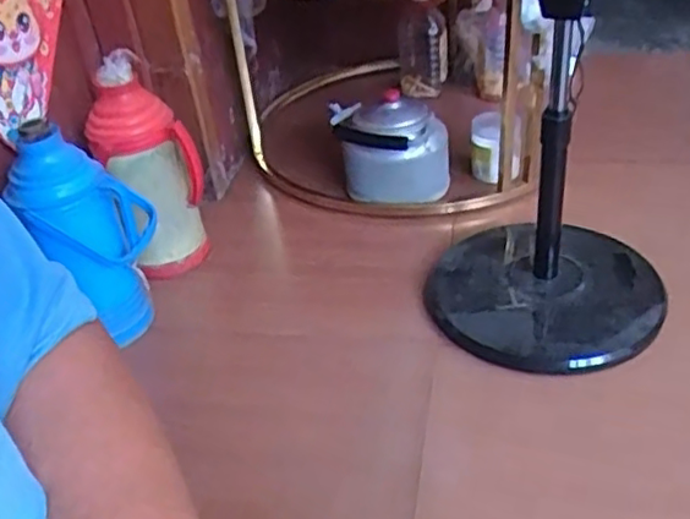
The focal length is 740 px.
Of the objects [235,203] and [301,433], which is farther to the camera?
[235,203]

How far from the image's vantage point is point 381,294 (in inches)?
49.32

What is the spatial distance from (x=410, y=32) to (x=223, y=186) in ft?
1.91

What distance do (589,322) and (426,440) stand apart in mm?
346

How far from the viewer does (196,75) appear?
4.432 feet

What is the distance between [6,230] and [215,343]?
0.98 metres

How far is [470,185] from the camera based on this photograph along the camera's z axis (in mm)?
1502

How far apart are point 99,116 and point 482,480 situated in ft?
2.59

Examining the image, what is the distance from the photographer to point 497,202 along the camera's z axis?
4.648 feet

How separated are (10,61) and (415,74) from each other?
3.165 feet

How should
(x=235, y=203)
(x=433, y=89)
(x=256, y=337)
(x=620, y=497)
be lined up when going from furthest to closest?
(x=433, y=89)
(x=235, y=203)
(x=256, y=337)
(x=620, y=497)

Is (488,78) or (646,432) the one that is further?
(488,78)

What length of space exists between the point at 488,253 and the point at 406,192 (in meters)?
0.21

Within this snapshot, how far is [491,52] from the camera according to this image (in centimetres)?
172.1

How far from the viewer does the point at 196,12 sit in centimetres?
134.4

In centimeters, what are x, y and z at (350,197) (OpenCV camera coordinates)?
(1.1, -12.2, 145.3)

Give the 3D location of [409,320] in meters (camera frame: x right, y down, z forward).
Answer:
(0.104, 0.098, 1.190)

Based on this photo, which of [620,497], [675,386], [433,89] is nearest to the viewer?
[620,497]

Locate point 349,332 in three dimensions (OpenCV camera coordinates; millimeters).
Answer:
(7, 117, 1183)

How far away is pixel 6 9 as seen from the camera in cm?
105.9

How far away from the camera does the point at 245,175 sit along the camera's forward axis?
1.58 metres

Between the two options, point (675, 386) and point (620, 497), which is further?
point (675, 386)

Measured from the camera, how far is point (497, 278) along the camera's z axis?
1.21 meters
